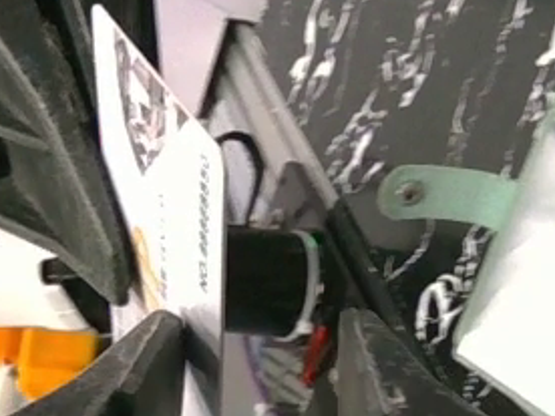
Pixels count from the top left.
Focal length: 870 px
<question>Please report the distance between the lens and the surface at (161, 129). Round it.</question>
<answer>It's about 5 inches away.</answer>
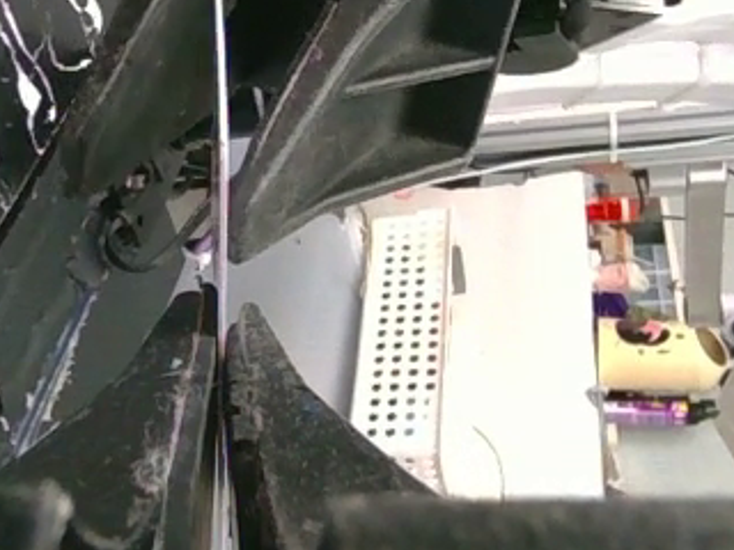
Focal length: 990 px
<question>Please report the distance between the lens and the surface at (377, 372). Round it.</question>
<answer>It's about 36 inches away.</answer>
